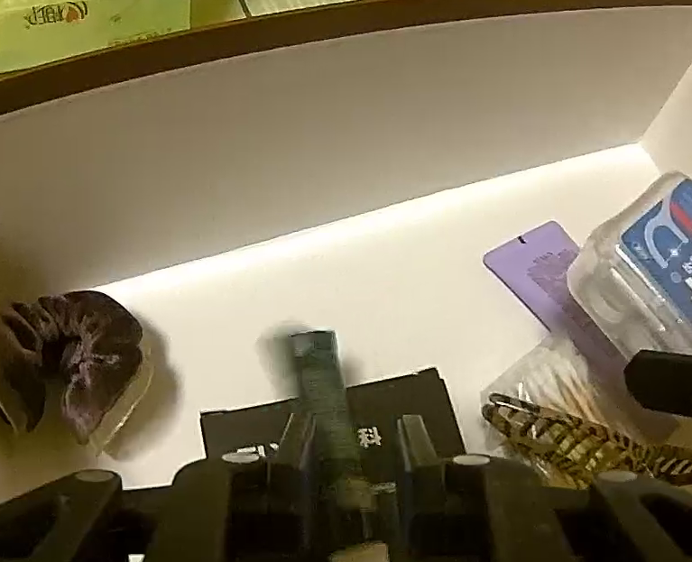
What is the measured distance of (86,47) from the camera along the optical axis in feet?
0.981

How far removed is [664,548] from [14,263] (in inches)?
8.49

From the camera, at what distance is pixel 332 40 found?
19.1 cm

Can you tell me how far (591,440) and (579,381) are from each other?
29 millimetres

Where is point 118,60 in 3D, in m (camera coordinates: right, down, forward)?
(-0.061, -0.059, 0.169)

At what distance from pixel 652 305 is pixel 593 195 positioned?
14.6 centimetres

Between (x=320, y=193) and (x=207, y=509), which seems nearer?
(x=207, y=509)

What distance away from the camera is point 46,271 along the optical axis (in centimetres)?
22.9

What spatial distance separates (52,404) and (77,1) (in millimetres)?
179

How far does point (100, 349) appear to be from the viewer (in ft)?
0.686

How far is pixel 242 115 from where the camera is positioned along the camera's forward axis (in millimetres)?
203

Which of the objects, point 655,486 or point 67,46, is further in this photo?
point 67,46

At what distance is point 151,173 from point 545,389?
15.4 cm

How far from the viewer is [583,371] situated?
0.245 metres

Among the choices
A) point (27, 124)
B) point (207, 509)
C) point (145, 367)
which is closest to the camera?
point (207, 509)

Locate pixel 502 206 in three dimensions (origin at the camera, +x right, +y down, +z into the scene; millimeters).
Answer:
(71, -34, 300)

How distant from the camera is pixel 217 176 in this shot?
0.736 ft

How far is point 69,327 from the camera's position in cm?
21.3

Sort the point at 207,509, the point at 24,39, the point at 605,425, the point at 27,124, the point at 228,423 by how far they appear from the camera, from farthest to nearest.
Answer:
the point at 24,39, the point at 605,425, the point at 228,423, the point at 27,124, the point at 207,509

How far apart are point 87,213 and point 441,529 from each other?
162 millimetres

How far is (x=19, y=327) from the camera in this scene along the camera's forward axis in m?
0.203

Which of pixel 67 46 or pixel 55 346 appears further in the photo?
pixel 67 46

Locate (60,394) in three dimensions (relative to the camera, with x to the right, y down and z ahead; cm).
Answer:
(-9.8, 3.9, 21.7)
